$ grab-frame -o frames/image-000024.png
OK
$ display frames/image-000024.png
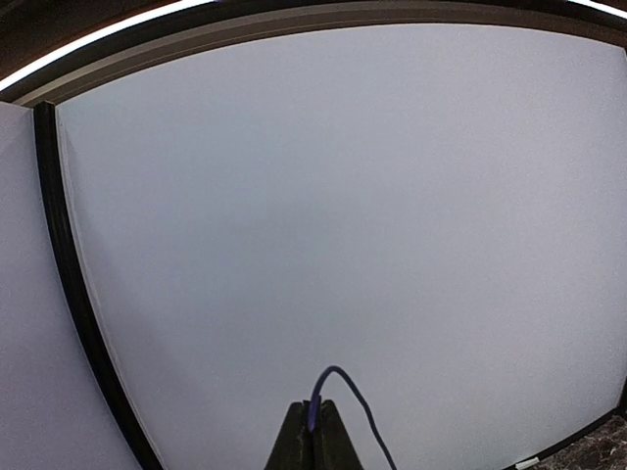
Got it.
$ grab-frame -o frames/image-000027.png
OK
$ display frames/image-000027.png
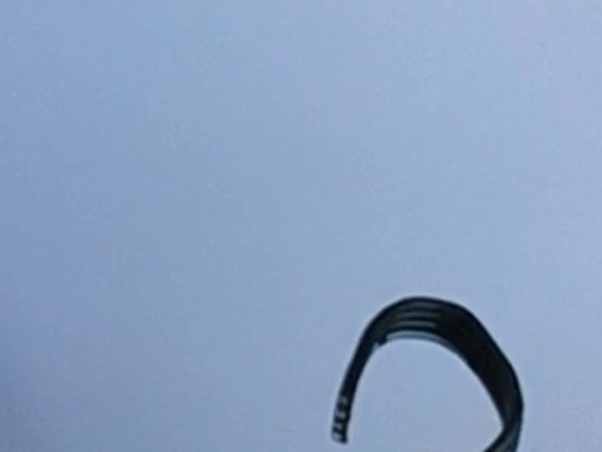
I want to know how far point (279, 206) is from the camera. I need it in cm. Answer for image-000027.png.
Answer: 66.6 cm.
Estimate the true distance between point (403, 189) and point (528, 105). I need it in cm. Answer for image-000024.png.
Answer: 28.6 cm.
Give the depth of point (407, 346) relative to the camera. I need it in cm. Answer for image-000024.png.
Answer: 51.5 cm.
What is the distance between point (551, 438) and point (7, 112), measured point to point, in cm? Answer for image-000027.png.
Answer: 67.2 cm.
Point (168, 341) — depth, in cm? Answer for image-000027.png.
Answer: 67.3 cm.
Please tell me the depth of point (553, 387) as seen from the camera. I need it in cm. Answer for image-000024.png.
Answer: 55.0 cm.
